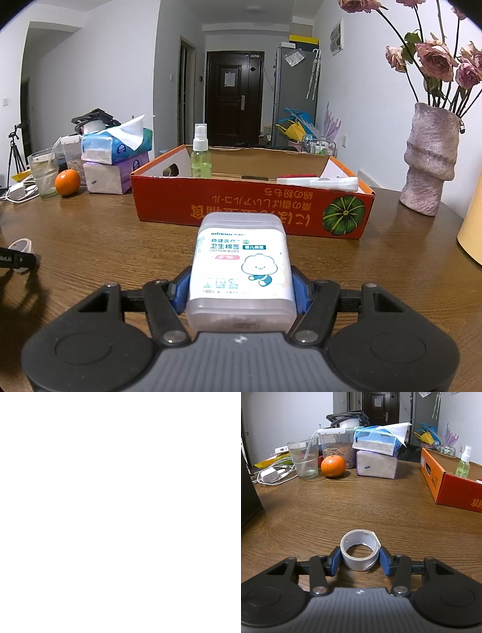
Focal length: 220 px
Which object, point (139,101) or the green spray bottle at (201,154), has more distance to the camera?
point (139,101)
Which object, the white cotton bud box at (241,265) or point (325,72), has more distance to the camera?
point (325,72)
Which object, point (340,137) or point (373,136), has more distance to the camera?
point (340,137)
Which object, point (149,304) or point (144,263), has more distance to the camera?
point (144,263)
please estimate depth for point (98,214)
~32.2cm
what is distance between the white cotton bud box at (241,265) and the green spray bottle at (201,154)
~25.0cm
